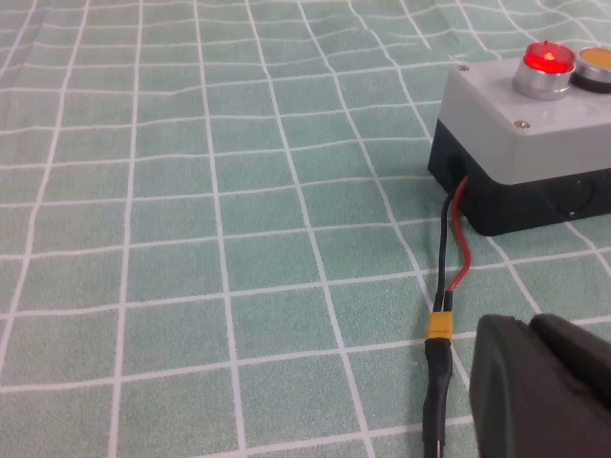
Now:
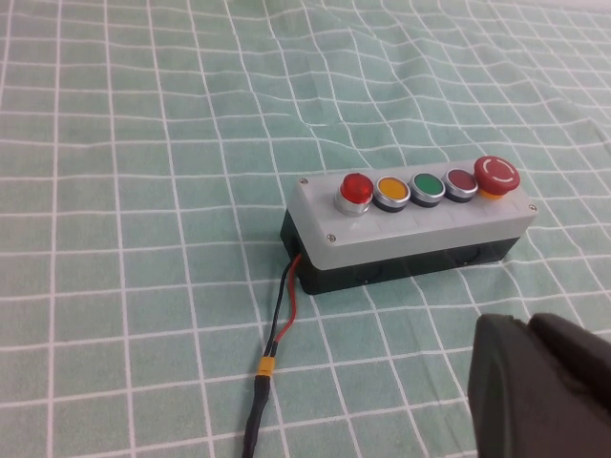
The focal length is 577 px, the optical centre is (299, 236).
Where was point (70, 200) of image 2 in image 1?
[151, 145]
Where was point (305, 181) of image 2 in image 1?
[466, 68]
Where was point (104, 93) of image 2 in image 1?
[192, 45]
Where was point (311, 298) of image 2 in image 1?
[490, 239]
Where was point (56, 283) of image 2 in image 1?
[132, 233]
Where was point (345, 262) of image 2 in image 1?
[544, 170]
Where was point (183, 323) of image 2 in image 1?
[306, 275]
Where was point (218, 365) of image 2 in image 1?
[363, 329]
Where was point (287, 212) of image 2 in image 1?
[439, 124]
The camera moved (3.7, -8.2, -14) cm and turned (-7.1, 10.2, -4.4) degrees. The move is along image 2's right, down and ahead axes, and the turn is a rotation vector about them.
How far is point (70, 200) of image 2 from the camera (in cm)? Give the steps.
In image 1: (151, 145)
Lens distortion: small
Without the rotation = (151, 145) rotated by (7.1, -10.2, 4.4) degrees = (40, 45)
Parallax in y = 45 - 200 = -155 px
Pixels from centre = 45 - 236 = -191 px
Depth = (focal length * move down - pixels from centre * move ahead) / parallax = (577 * (-8.2) - (-191) * (-14)) / (-155) = (-4731.4 - 2674) / (-155) = -7405.4 / (-155) = 47.8 cm
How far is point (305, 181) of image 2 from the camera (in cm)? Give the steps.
In image 1: (466, 68)
Lens distortion: small
Without the rotation = (466, 68) rotated by (7.1, -10.2, 4.4) degrees = (379, 5)
Parallax in y = 5 - 181 = -176 px
Pixels from centre = 5 - 236 = -231 px
Depth = (focal length * move down - pixels from centre * move ahead) / parallax = (577 * (-8.2) - (-231) * (-14)) / (-176) = (-4731.4 - 3234) / (-176) = -7965.4 / (-176) = 45.3 cm
